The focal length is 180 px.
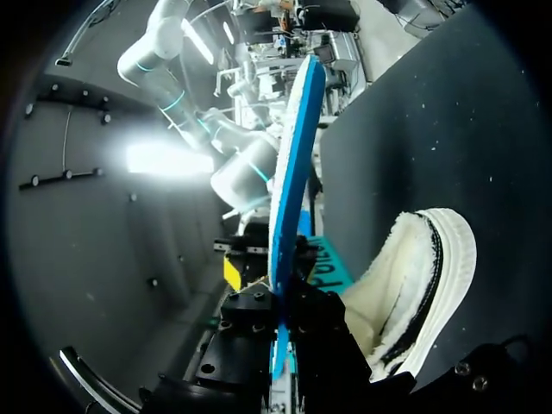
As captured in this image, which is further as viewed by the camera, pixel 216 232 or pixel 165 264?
pixel 216 232

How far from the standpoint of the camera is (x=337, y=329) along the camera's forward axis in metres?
0.065

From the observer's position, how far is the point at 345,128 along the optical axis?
0.348 m

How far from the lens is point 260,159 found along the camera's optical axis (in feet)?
1.174

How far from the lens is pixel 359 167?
305mm

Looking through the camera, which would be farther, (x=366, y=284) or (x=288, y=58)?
(x=288, y=58)

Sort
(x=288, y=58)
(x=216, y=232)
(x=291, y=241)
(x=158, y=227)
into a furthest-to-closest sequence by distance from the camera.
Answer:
(x=216, y=232) → (x=158, y=227) → (x=288, y=58) → (x=291, y=241)

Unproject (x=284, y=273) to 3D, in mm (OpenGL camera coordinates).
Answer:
(2, -30, -86)

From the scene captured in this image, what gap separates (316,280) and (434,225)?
0.342 meters

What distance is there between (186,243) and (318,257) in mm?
3838

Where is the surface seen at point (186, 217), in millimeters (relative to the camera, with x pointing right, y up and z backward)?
(-2086, -131, -3664)

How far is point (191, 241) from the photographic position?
3797mm

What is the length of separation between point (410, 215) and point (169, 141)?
11.743ft

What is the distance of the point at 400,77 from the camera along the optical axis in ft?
0.409

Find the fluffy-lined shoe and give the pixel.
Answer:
(414,285)

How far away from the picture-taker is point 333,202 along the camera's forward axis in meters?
0.531

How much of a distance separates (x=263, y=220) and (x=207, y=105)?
16.762 ft

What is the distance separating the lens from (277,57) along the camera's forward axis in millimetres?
1488
